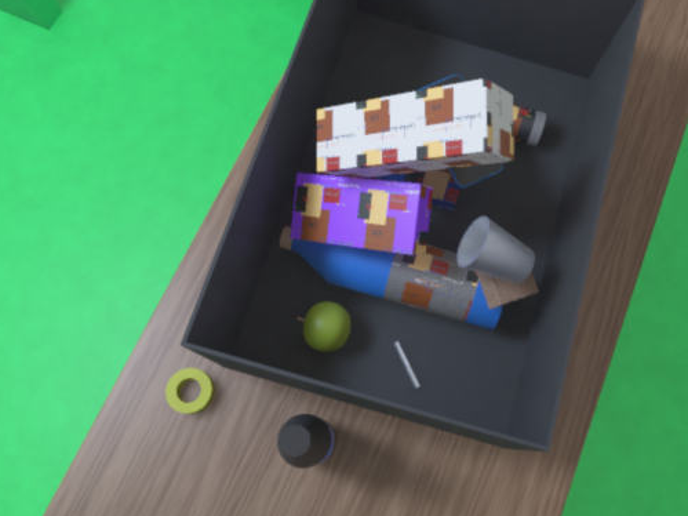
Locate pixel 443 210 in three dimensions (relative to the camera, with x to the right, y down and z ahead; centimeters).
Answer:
(14.9, -7.1, 95.5)

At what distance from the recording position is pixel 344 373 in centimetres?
89.6

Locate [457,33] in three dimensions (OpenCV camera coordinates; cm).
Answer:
(18.0, -35.7, 101.6)

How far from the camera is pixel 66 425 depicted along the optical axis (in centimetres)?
161.5

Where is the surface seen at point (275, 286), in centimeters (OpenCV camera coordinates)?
(-9.5, 4.0, 93.3)

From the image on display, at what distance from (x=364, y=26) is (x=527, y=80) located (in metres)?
0.275

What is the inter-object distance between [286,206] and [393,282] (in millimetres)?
218

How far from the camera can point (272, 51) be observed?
1.873 m

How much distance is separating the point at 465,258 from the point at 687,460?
1.146 metres

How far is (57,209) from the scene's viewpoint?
1764 millimetres

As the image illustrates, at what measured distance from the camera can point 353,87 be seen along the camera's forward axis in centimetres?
101.5

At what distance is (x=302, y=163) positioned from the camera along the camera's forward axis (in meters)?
0.983

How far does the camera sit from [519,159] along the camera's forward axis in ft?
3.194

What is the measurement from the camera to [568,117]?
99.0 cm

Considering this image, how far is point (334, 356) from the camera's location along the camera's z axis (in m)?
0.903
